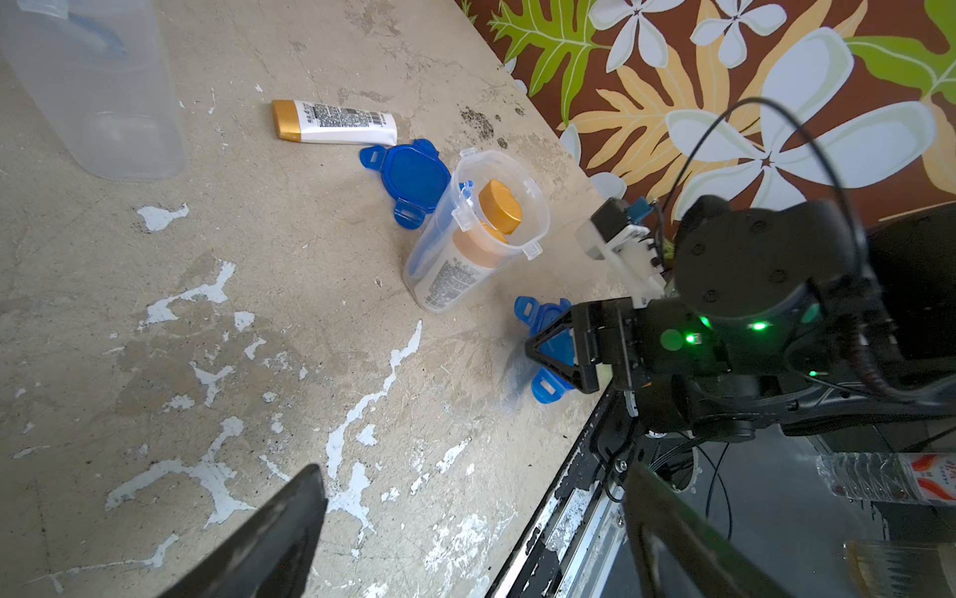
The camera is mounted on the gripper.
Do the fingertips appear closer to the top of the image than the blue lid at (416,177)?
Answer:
No.
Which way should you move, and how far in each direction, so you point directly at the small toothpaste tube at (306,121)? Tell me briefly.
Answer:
Shift 16.4 centimetres left and 8.2 centimetres up.
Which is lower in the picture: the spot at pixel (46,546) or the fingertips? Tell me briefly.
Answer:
The spot at pixel (46,546) is lower in the picture.
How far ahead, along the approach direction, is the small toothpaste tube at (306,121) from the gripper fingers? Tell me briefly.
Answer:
30.0 centimetres more.
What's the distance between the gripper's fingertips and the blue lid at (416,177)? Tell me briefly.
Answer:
approx 35.0 centimetres
